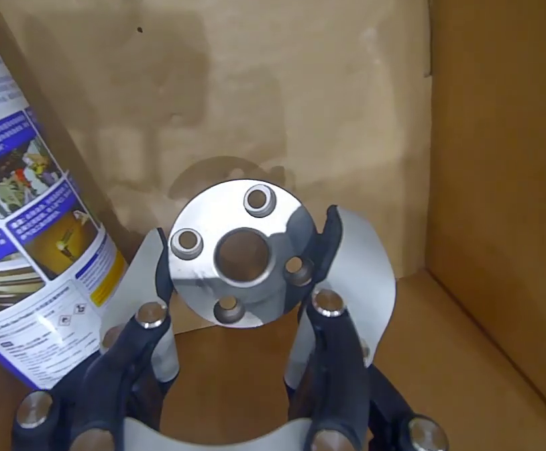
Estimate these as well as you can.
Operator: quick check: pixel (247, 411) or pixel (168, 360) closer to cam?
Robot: pixel (168, 360)
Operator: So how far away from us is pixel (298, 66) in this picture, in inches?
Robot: 5.2
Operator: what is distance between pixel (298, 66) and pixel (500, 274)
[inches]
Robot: 4.8
